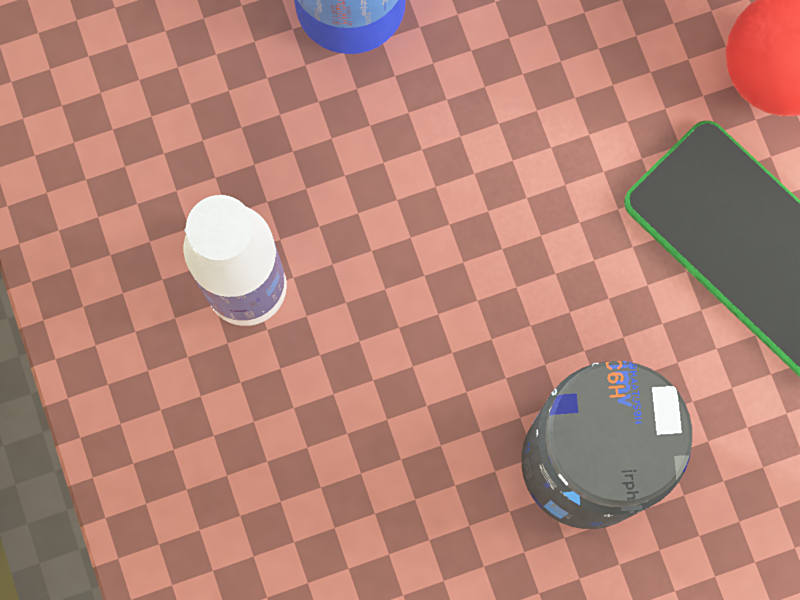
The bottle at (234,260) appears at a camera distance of 753 millimeters.
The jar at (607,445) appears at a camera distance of 724 millimeters.
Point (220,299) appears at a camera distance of 806 millimeters.
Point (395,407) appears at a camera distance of 863 millimeters.
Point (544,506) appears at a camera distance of 828 millimeters.
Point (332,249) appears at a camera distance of 879 millimeters.
